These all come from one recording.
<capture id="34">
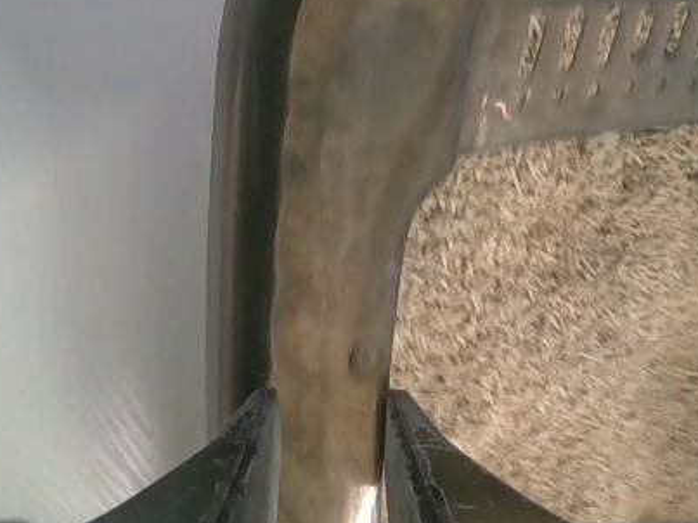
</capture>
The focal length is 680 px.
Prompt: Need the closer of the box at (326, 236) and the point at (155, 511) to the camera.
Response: the point at (155, 511)

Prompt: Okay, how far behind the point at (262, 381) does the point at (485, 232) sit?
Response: 0.079 m

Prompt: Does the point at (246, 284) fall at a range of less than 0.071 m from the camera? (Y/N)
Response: N

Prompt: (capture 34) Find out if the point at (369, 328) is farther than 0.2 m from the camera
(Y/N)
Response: N

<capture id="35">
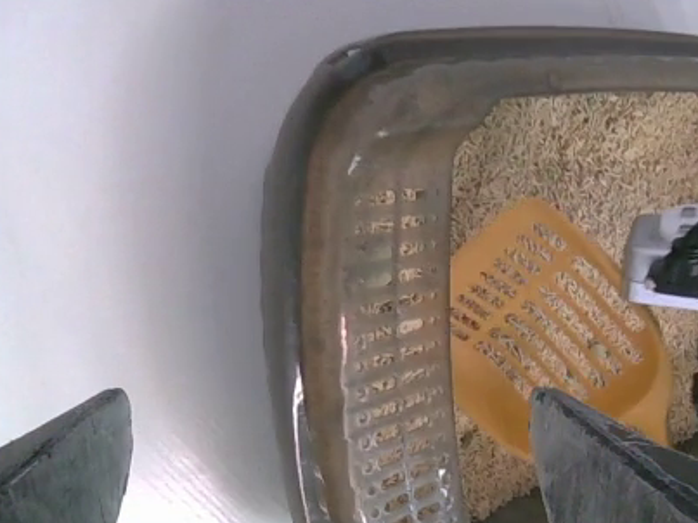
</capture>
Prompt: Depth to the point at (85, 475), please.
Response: 0.118 m

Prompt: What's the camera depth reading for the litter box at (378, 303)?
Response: 0.250 m

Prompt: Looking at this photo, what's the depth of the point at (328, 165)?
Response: 0.231 m

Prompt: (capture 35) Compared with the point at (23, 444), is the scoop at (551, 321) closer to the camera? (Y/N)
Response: N

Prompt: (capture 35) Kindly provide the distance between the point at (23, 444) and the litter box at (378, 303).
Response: 0.157 m

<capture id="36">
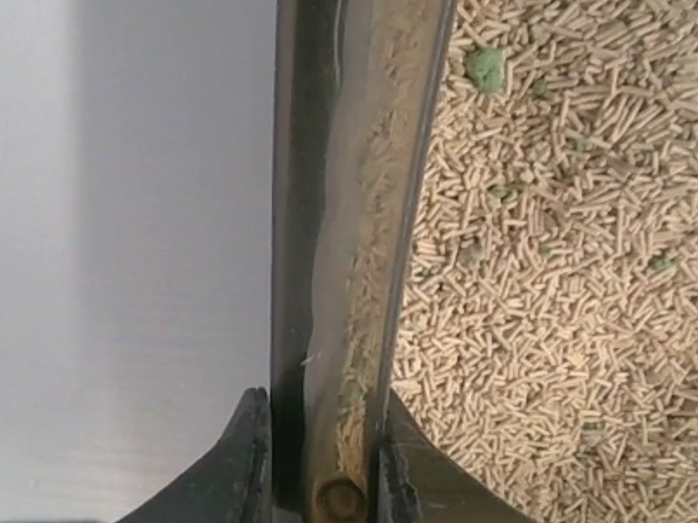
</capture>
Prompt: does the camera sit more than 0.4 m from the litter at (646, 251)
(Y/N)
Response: N

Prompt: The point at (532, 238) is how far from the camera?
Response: 0.172 m

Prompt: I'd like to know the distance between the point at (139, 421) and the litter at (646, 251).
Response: 0.140 m

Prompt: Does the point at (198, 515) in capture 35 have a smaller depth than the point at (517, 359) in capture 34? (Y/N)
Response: N

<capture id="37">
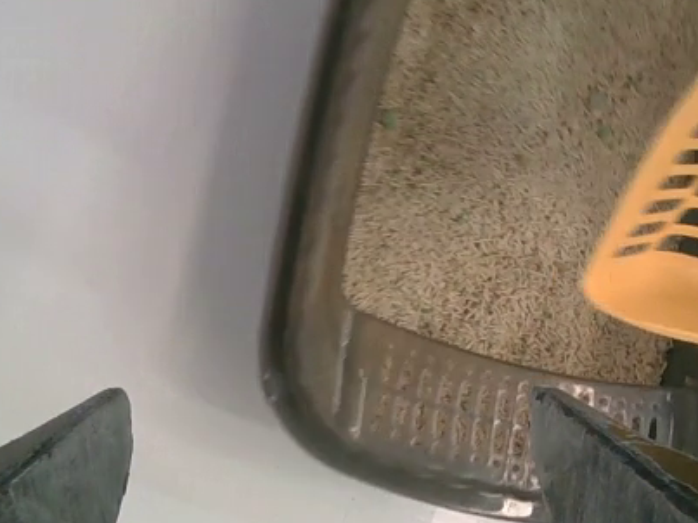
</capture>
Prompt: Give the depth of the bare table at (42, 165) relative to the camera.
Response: 0.351 m

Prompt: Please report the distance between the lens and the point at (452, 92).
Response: 0.382 m

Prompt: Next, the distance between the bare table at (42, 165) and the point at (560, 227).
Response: 0.284 m

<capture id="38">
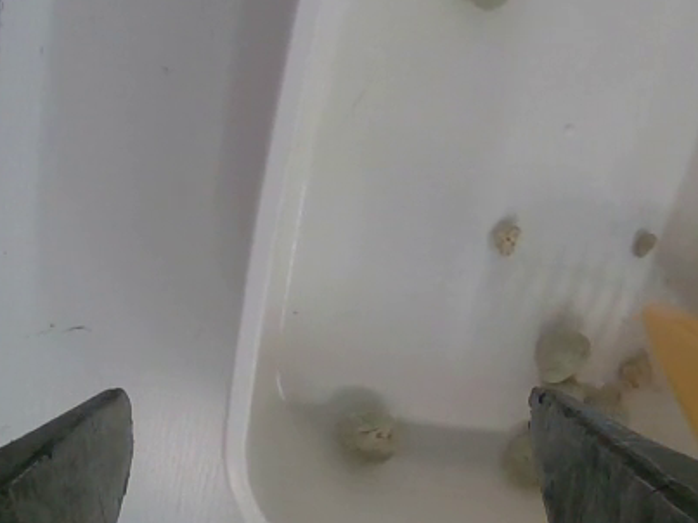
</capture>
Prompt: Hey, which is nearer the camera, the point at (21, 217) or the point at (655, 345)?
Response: the point at (21, 217)

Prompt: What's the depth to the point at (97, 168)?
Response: 0.327 m

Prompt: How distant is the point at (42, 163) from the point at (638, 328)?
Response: 0.346 m

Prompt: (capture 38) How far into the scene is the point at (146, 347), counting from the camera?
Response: 0.350 m

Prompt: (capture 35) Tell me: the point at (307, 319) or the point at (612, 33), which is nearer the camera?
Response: the point at (307, 319)

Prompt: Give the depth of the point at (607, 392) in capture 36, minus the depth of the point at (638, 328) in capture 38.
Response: -0.229 m

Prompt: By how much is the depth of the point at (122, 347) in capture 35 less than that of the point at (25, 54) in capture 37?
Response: 0.083 m

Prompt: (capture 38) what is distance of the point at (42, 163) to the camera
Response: 0.322 m

